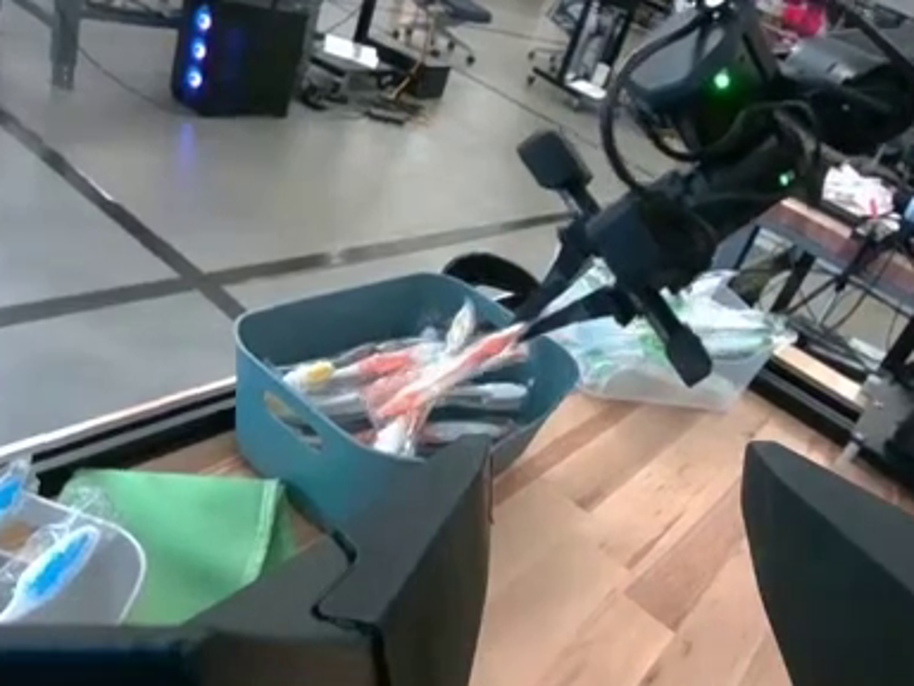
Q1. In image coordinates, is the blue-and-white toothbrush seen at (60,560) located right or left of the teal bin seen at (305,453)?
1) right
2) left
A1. 2

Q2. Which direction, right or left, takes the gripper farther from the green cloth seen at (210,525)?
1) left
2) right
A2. 2

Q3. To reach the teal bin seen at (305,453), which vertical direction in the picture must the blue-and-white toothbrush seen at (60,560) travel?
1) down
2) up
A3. 2

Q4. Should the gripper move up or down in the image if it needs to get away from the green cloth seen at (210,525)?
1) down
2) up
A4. 2

